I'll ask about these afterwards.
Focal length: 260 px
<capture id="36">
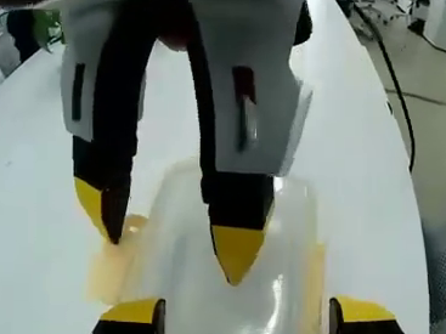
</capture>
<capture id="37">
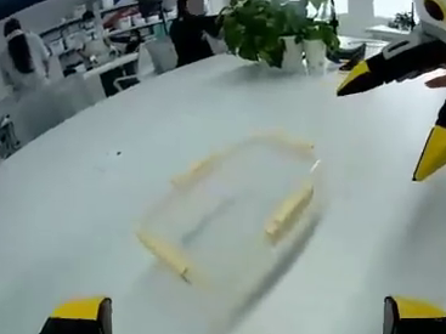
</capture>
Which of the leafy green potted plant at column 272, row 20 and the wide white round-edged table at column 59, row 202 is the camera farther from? The leafy green potted plant.
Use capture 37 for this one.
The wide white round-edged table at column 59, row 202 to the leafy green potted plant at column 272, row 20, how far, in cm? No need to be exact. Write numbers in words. Seventy-two centimetres.
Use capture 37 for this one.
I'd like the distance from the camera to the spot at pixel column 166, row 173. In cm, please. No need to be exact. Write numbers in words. Forty-one centimetres.
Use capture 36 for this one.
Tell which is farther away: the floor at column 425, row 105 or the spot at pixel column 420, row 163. The floor at column 425, row 105.
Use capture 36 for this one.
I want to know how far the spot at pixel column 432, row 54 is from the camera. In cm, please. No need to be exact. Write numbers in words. Two hundred one centimetres.
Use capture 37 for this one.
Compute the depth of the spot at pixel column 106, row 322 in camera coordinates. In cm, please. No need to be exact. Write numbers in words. Nine centimetres.
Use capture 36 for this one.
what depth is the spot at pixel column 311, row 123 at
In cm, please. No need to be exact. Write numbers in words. Thirty-one centimetres.
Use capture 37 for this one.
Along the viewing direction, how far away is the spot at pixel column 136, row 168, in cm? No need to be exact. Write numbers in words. Forty-five centimetres.
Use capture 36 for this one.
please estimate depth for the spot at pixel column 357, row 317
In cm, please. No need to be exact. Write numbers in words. Seven centimetres.
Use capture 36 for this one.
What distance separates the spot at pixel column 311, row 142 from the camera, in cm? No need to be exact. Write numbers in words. Twenty-nine centimetres.
